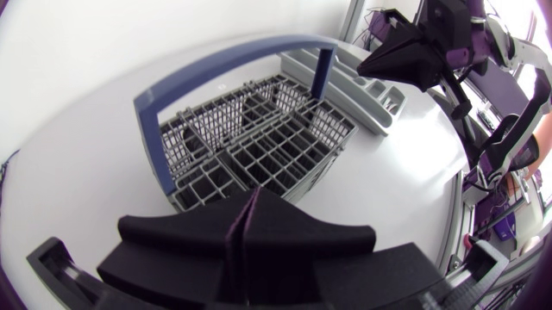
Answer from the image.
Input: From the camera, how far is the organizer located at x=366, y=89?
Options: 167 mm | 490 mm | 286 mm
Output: 490 mm
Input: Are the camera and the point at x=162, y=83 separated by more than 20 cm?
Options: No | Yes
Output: No
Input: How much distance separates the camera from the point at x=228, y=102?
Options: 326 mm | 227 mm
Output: 227 mm
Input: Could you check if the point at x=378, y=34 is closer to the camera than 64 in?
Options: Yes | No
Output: Yes
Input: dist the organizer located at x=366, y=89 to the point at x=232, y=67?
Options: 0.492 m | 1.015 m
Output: 0.492 m
